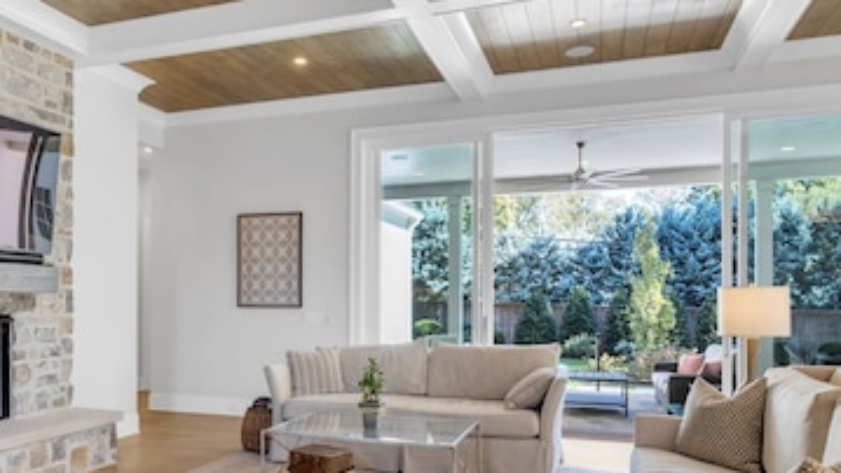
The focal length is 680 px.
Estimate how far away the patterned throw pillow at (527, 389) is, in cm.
448.8
